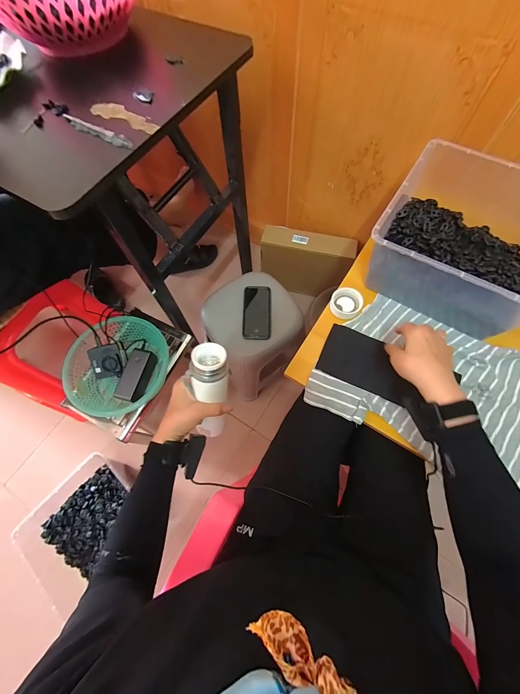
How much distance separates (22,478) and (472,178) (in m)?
1.623

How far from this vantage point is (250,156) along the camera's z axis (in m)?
0.895

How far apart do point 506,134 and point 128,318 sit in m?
0.915

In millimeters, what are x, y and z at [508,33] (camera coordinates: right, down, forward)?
(401, -505, 447)

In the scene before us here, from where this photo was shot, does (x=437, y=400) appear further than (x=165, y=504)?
No

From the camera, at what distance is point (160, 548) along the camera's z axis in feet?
1.373

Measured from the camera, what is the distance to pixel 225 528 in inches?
16.99

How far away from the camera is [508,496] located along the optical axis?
312 millimetres

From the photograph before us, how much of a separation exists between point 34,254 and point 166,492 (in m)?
0.612

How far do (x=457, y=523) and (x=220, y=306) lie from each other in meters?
0.688

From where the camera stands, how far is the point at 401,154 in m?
0.674

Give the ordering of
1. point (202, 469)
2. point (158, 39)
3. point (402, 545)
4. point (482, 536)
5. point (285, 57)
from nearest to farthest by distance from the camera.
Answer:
point (482, 536) < point (402, 545) < point (158, 39) < point (285, 57) < point (202, 469)

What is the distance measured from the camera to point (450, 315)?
21.34 inches

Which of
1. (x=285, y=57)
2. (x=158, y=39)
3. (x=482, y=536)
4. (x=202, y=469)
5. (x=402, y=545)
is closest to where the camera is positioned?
(x=482, y=536)

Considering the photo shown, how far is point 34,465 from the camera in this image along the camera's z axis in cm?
101.2

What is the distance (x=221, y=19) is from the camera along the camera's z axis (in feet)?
4.138

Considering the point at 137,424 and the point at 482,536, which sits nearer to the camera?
the point at 482,536

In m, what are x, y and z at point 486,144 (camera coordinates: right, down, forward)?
(0.465, -0.414, 0.569)

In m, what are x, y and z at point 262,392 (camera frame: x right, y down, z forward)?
(0.011, 0.170, 1.029)

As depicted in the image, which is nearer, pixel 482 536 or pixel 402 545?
pixel 482 536

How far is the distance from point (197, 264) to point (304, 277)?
0.519 meters

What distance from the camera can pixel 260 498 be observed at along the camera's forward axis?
485 mm

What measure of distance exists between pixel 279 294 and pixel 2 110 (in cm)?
66.6
